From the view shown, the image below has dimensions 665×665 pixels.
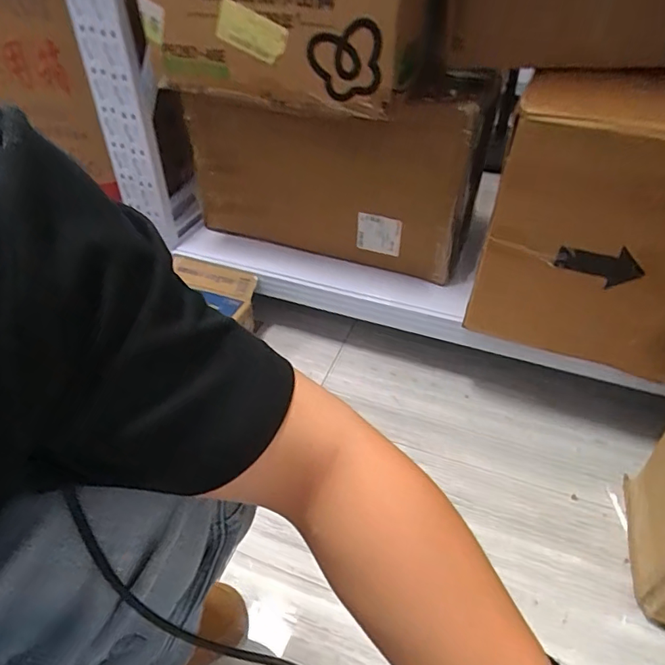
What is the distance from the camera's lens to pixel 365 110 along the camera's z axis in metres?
0.644

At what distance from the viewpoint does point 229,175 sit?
0.938 m

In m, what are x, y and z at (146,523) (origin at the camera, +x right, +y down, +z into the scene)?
(-0.105, 0.107, 0.273)

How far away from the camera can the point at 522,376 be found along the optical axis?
35.29 inches

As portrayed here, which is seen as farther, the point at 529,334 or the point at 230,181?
the point at 230,181

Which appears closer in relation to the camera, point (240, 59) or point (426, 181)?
point (240, 59)

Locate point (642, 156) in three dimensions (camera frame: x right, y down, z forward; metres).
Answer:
(0.370, -0.211, 0.581)

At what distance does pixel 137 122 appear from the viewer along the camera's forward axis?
801mm

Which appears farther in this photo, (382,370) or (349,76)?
(382,370)

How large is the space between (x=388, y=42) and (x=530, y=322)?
1.429 feet

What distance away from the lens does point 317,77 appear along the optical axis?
0.644 metres

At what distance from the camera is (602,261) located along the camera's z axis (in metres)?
0.624

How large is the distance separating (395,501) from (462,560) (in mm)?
43

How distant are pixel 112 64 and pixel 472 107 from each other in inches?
21.93

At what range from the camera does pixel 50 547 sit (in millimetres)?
266

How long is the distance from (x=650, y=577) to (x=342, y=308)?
588 millimetres

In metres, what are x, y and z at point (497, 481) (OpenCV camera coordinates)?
(0.251, 0.227, 0.739)

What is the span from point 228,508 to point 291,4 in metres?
0.608

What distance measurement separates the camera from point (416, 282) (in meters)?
0.879

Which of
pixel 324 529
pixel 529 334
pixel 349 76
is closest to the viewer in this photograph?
pixel 324 529

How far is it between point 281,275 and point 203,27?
0.409m

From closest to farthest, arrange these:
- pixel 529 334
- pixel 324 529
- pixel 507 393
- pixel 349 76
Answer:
pixel 324 529 → pixel 349 76 → pixel 529 334 → pixel 507 393

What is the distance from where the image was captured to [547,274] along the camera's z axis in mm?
673
